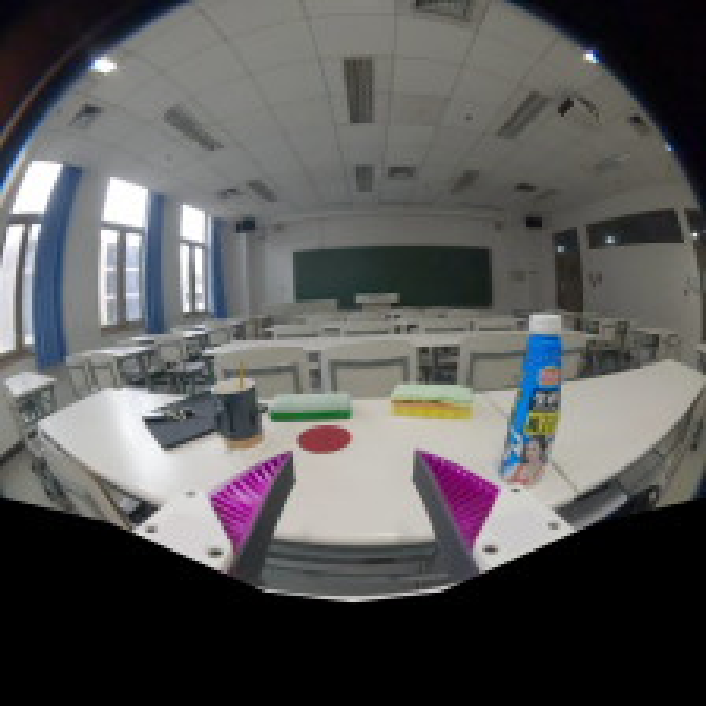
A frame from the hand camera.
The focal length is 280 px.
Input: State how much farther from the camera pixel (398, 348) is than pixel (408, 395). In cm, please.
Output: Around 70 cm.
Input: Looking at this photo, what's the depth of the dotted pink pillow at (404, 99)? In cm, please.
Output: I don't see any dotted pink pillow in this image.
